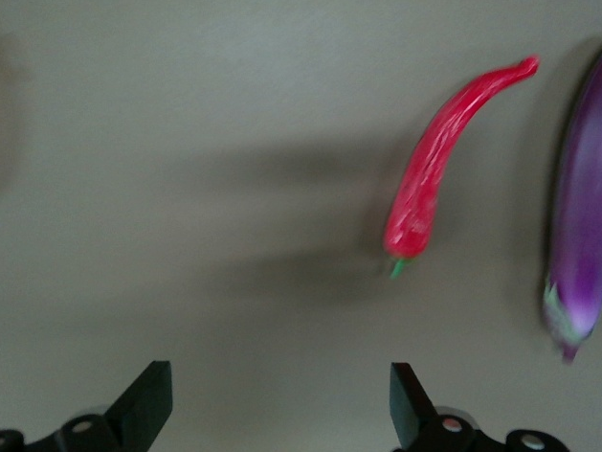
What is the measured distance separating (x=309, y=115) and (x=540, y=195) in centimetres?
18.3

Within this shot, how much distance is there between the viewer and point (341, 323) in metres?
0.310

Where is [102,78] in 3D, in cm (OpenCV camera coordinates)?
(-13.5, -10.1, 25.3)

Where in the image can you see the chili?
(436,169)

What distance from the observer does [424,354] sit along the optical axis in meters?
0.319

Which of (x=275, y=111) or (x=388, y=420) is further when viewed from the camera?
(x=388, y=420)

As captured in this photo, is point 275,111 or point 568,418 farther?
point 568,418

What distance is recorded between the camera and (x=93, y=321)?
312 mm

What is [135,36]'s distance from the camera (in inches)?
9.63

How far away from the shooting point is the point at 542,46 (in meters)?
0.243

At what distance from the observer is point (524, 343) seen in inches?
12.39

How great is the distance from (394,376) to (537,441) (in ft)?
0.175

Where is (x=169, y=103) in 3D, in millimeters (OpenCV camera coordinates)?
(-91, -84, 257)

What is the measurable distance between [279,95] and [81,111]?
13.9 centimetres

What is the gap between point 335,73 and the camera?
0.820 ft

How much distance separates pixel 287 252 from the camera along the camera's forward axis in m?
0.290

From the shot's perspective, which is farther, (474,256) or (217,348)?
(217,348)

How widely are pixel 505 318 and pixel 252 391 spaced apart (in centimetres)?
22.9
